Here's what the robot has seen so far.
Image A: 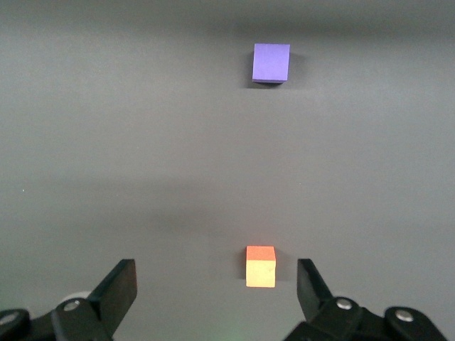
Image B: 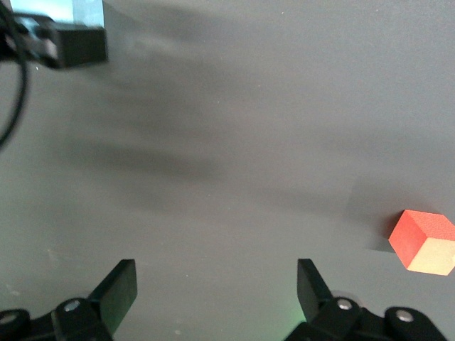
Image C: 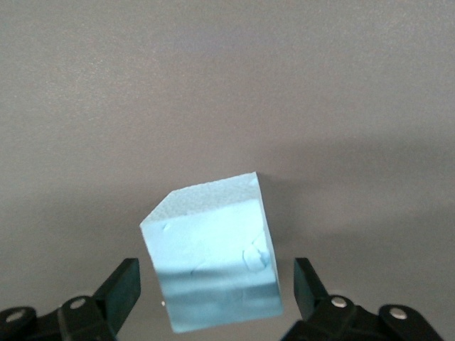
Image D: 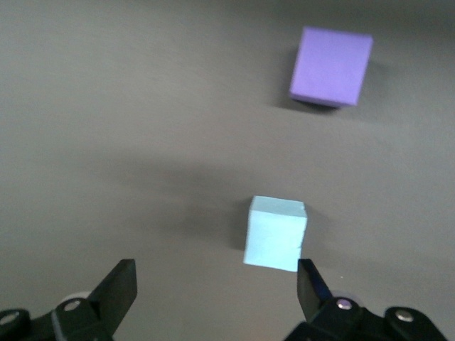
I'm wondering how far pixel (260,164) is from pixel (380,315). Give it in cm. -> roughly 24.4 cm
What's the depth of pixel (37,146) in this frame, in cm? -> roughly 38.9 cm
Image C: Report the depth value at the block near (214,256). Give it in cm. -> roughly 12.4 cm
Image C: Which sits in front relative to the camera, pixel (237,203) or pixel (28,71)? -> pixel (237,203)
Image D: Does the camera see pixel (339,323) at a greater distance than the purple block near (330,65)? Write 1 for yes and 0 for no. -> 0
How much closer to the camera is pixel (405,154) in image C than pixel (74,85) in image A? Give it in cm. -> 39.8 cm
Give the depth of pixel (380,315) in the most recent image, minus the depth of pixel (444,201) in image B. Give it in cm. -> -5.2 cm
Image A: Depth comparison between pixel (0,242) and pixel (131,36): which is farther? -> pixel (0,242)
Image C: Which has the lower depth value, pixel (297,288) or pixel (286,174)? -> pixel (297,288)
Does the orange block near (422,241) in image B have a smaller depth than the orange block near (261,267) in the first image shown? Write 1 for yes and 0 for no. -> 1
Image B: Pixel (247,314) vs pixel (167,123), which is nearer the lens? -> pixel (167,123)
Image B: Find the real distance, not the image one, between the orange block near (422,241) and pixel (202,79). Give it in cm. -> roughly 35.7 cm
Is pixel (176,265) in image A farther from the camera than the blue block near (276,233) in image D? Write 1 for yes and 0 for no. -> 1
